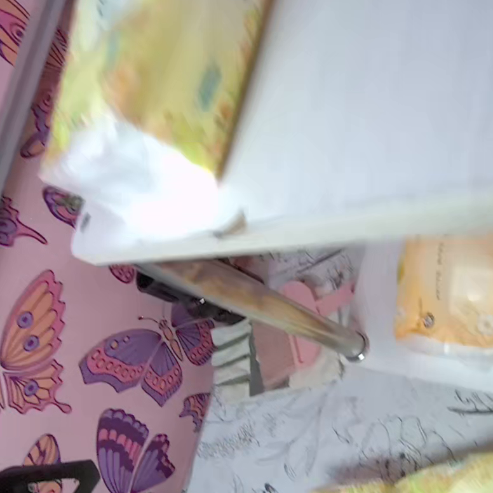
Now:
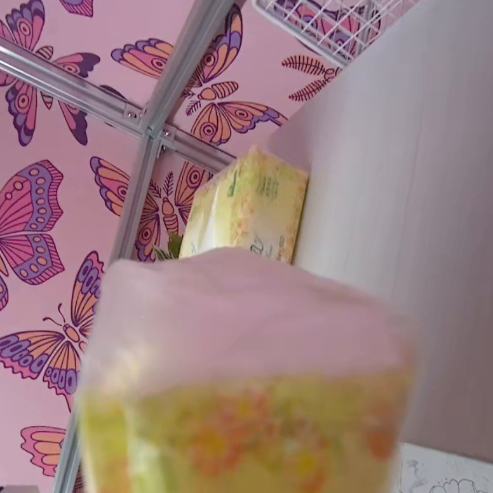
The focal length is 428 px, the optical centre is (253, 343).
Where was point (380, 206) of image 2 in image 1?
out of view
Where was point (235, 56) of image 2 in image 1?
out of view
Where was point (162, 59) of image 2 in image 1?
out of view
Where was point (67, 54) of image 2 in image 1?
out of view
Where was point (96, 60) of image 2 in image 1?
out of view
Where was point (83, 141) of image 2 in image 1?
out of view
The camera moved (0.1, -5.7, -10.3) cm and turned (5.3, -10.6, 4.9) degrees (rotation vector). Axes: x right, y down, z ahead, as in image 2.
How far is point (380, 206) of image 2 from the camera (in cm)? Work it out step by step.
Same point in image 1: out of view, so can't triangulate
Depth ≈ 20.4 cm
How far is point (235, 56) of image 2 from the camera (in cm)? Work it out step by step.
Same point in image 1: out of view, so can't triangulate
Depth ≈ 57.4 cm
